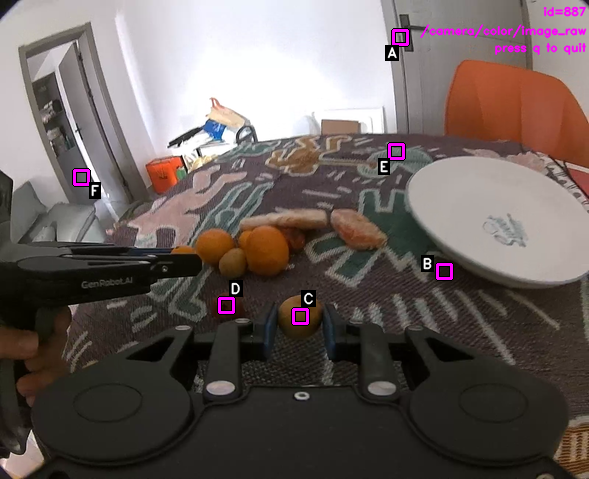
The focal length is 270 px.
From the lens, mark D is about 19.9 centimetres away.
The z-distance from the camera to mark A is 115.0 centimetres.
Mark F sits 273.3 centimetres from the camera.
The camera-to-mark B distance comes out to 20.2 centimetres.
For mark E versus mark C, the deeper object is mark E.
